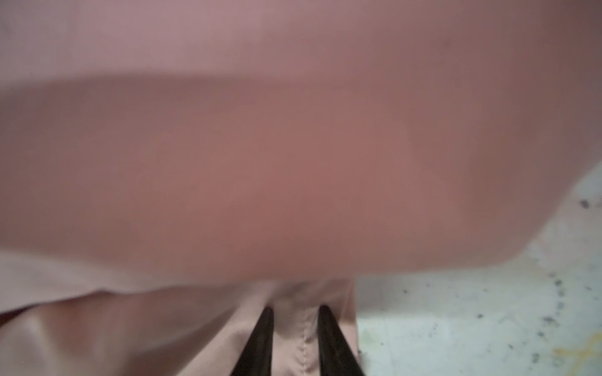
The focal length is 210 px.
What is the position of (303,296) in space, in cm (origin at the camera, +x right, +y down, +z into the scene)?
(0.4, 4.1, 9.4)

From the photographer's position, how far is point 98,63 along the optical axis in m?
0.074

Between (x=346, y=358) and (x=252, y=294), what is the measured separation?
0.157ft

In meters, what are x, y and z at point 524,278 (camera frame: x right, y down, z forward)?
(0.091, 0.029, 0.083)

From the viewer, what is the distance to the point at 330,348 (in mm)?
68

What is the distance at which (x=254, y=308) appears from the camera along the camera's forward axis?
98 mm

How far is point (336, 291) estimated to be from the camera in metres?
0.092

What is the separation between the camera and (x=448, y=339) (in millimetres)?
96

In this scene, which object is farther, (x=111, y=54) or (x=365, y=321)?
(x=365, y=321)

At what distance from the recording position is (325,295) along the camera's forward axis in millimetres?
93

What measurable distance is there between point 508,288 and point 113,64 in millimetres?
170

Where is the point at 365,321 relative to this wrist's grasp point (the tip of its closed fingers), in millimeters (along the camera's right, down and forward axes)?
(33, 2, 2)

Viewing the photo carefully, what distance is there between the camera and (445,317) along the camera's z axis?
9.2cm

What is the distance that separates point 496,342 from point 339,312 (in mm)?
72

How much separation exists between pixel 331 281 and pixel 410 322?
0.041m

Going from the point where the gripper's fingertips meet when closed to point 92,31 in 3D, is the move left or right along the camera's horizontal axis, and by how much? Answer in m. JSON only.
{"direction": "left", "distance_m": 0.068}

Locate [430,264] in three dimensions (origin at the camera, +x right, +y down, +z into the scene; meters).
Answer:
(0.055, 0.025, 0.086)

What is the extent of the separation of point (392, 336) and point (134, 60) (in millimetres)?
148

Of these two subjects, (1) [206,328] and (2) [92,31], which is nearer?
(2) [92,31]

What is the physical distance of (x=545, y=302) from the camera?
86 mm

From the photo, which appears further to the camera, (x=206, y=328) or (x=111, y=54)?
(x=206, y=328)

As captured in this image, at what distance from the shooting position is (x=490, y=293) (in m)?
0.087

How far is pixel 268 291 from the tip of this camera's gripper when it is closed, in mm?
16
